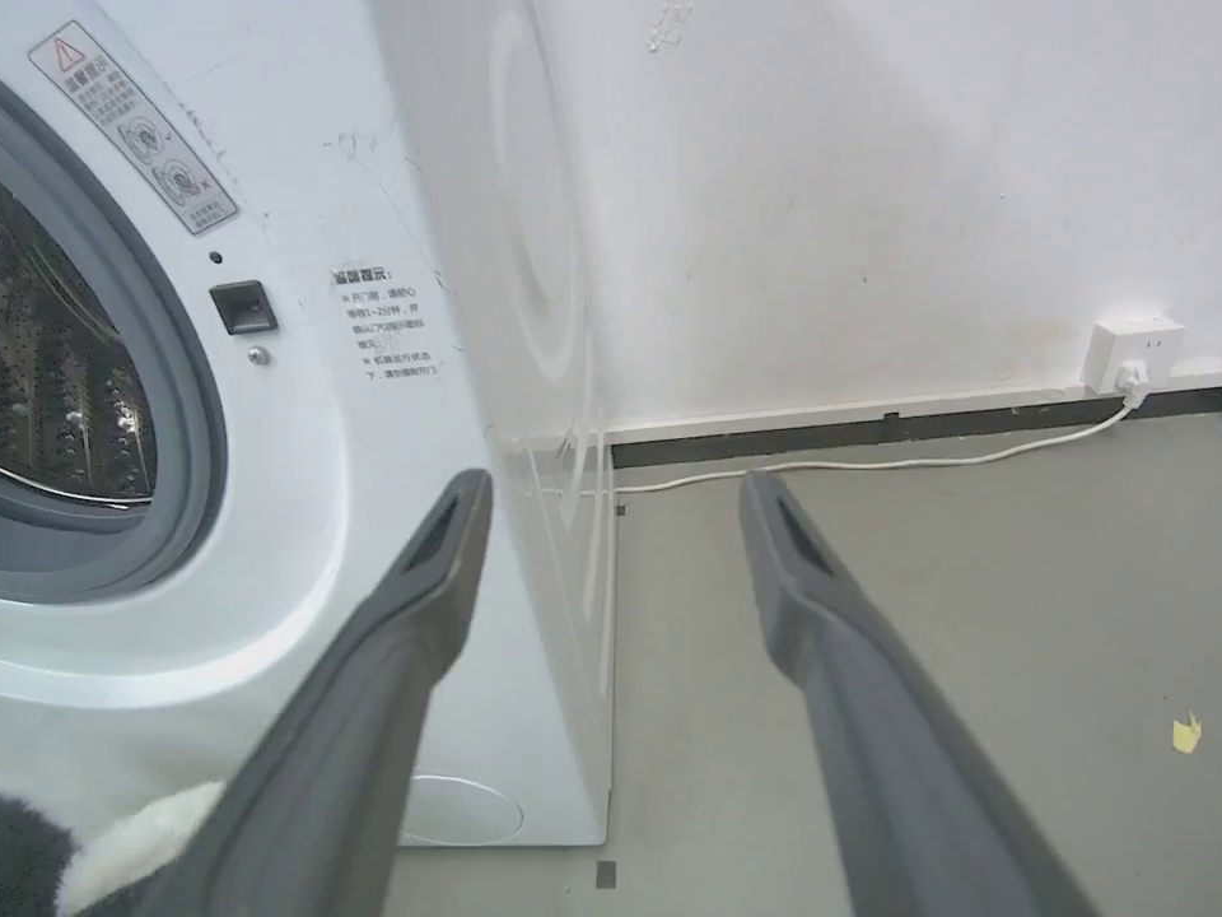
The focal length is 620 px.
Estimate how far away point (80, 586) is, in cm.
36.9
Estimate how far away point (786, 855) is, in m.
0.488
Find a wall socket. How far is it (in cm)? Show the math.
Pixel: (1143, 339)
Opposite edges: (1087, 355), (1179, 355)
Apparent span = 1179 - 1087 = 92 px
True span ≈ 11.1 cm
Depth = focal length × true span / apparent span = 620 × 11.1 / 92 = 74.8 cm
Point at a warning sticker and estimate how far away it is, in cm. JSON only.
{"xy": [74, 61], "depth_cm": 21.4}
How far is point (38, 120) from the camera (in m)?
0.228
